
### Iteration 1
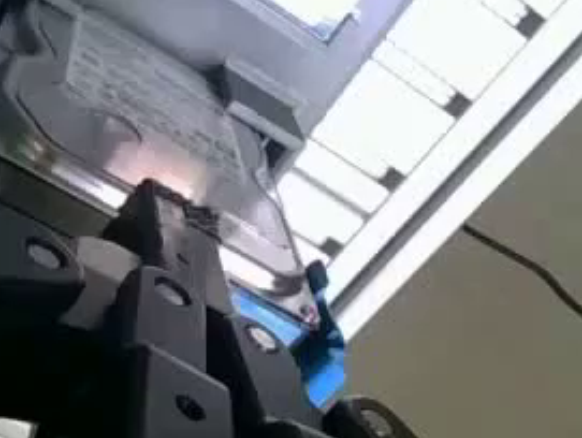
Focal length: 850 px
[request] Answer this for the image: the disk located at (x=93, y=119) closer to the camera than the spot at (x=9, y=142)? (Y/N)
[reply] N
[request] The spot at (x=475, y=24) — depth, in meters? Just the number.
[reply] 0.350

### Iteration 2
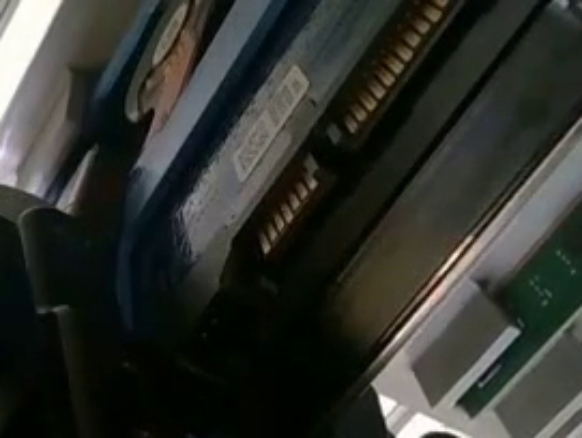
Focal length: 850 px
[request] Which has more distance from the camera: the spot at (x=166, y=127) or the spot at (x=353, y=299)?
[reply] spot at (x=166, y=127)
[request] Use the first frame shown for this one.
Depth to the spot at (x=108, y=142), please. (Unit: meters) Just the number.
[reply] 0.206

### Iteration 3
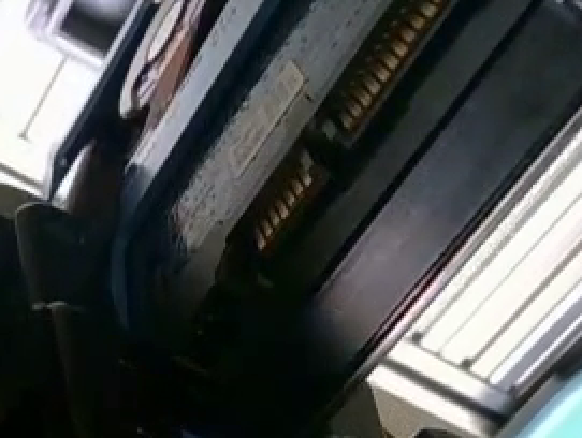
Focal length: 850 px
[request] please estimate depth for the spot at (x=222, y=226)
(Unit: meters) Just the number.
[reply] 0.104
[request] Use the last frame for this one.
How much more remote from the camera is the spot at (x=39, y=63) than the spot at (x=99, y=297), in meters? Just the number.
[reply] 0.296
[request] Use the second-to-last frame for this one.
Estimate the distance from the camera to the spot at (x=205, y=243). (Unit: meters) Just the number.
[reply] 0.106
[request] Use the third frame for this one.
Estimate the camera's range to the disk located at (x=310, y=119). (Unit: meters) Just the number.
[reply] 0.098
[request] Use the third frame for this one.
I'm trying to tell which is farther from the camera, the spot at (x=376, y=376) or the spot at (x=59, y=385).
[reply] spot at (x=376, y=376)
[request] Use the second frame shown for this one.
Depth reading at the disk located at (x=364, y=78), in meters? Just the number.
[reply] 0.095
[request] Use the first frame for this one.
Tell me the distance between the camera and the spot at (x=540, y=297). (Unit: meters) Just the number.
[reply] 1.392
